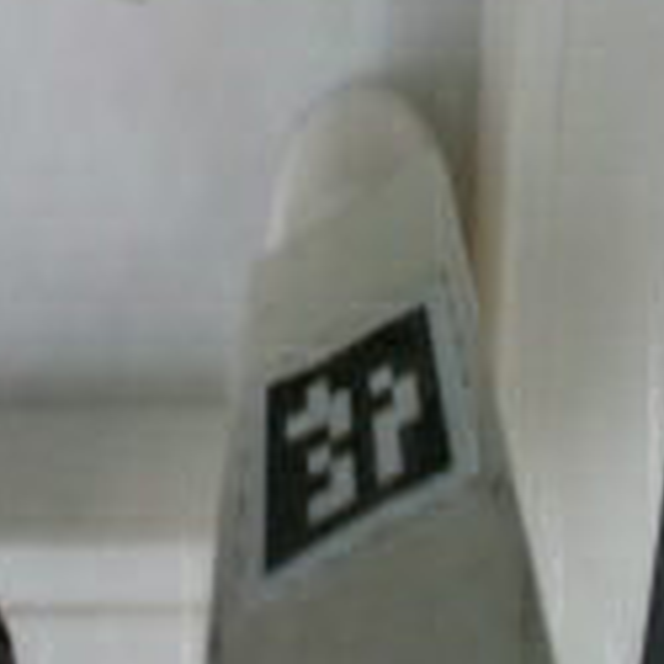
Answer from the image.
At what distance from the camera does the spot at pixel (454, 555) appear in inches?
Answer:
approx. 3.1 inches
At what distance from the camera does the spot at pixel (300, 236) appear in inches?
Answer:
approx. 4.8 inches
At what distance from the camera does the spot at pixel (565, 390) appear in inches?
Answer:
approx. 5.1 inches
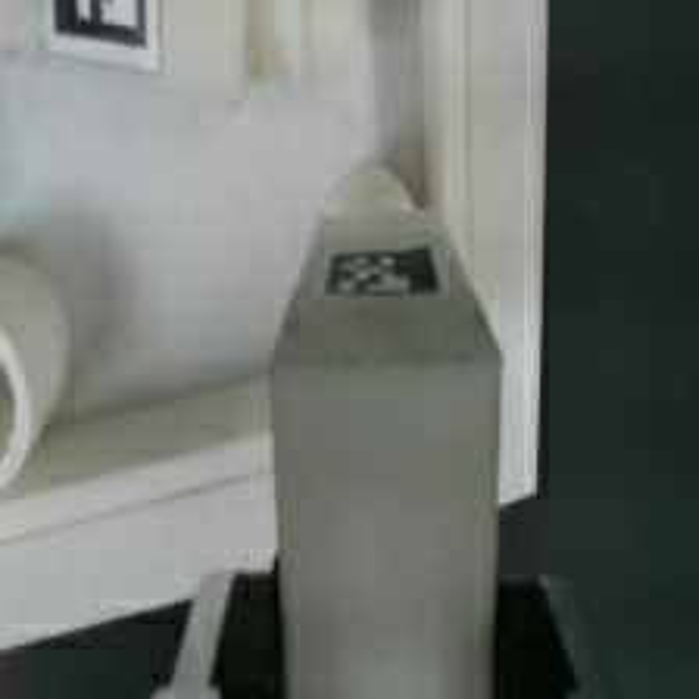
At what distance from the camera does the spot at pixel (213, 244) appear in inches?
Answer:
approx. 6.1 inches
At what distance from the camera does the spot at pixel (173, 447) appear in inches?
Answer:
approx. 5.7 inches
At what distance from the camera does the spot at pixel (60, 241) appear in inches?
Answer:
approx. 5.8 inches
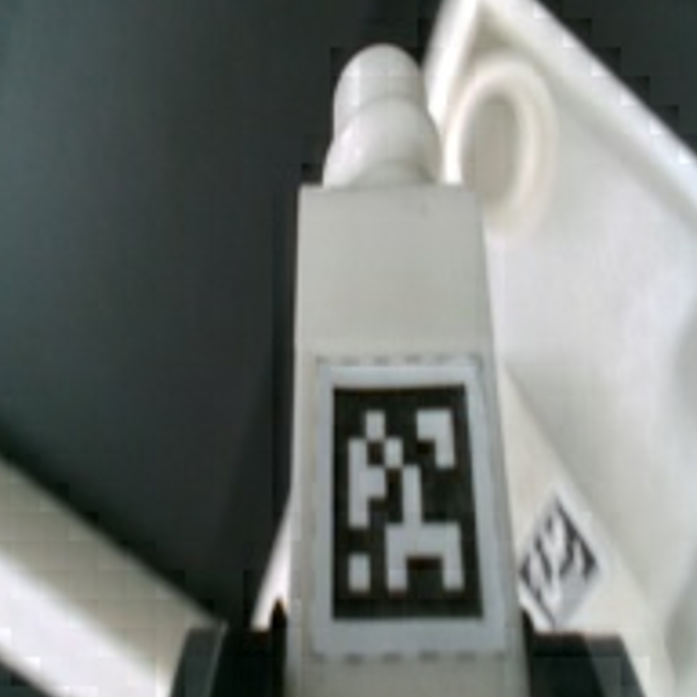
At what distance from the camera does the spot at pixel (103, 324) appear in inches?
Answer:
approx. 8.1 inches
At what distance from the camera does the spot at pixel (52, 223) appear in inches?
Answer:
approx. 7.9 inches
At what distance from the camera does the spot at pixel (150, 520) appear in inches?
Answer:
approx. 8.6 inches
